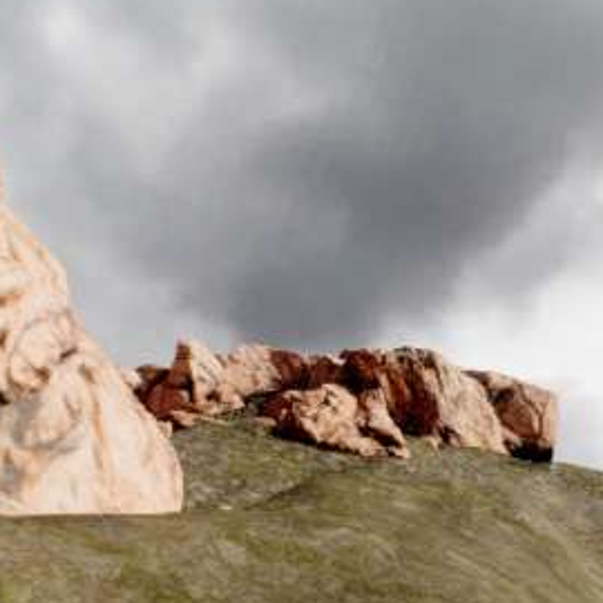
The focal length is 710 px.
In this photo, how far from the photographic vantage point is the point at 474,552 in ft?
67.7

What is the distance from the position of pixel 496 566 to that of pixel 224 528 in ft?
29.2

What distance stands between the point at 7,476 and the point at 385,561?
8856 mm

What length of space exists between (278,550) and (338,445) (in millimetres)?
47150

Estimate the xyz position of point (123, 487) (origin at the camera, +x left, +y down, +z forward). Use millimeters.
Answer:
(5043, 5532, 20645)

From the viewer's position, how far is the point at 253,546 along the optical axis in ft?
50.8

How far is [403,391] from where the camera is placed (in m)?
72.3

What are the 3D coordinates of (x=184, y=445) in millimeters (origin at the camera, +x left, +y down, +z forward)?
(8767, 11436, 54819)

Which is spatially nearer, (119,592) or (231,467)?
(119,592)

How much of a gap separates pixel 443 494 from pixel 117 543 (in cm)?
1810

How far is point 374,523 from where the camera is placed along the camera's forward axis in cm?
1974

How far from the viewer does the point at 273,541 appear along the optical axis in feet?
52.6

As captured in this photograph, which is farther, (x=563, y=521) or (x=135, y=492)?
(x=563, y=521)

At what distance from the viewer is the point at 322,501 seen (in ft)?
77.7

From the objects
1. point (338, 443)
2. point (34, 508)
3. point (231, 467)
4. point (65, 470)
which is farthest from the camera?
point (338, 443)

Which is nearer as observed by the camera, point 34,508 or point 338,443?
point 34,508

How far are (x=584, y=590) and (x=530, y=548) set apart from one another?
2.46m

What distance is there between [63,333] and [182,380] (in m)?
55.3

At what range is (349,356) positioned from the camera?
75.5 m

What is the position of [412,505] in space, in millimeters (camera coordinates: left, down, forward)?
(-4293, 7961, 26274)

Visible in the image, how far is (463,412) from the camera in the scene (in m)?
74.0

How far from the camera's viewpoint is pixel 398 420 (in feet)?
233

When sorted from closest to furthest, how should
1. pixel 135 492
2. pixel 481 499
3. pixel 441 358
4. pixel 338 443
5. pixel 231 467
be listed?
pixel 135 492 → pixel 481 499 → pixel 231 467 → pixel 338 443 → pixel 441 358
